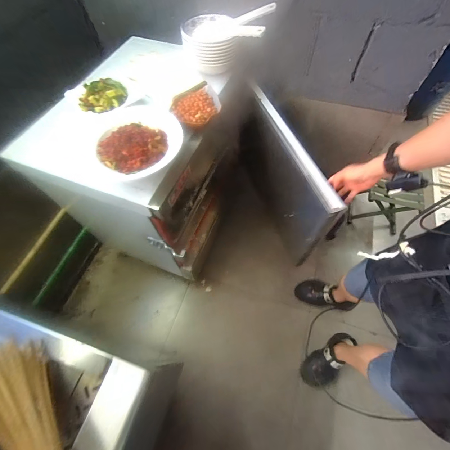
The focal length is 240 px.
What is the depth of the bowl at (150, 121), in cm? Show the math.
Opposite edges: (95, 144), (182, 143)
Actual size: about 20.7 cm
Size in pixels = sqrt((182 - 95)^2 + (144 - 143)^2) = 87 px
Distance = focal length * actual size / size in pixels = 240 * 20.7 / 87 = 57.1 cm
